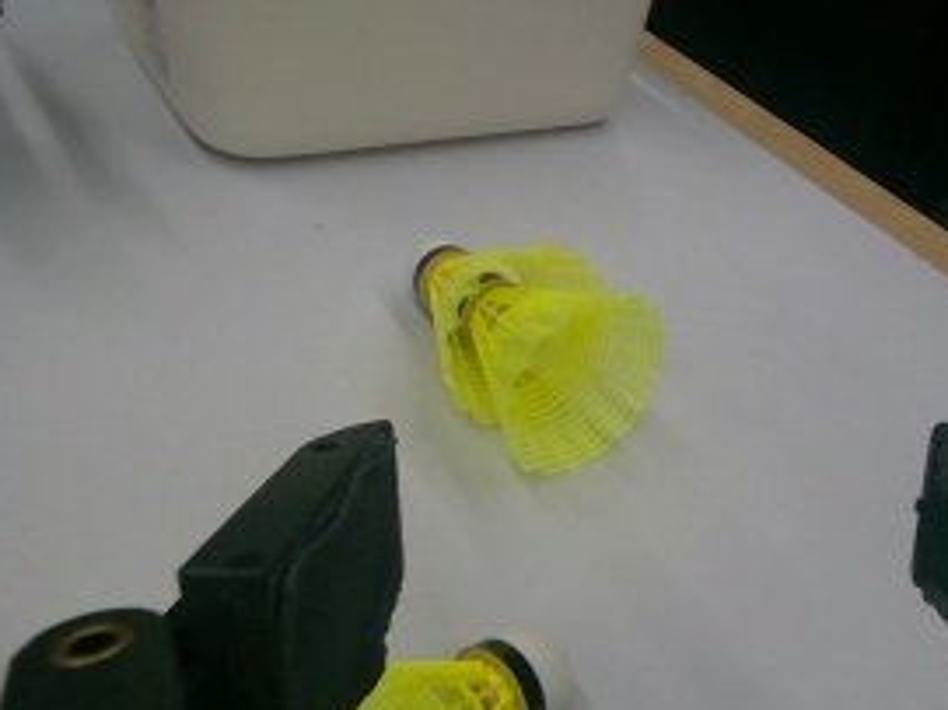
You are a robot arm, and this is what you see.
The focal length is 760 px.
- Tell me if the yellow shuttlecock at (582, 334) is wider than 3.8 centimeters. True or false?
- True.
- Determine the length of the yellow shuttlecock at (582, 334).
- 9.6 centimeters.
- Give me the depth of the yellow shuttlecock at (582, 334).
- 26.7 centimeters.
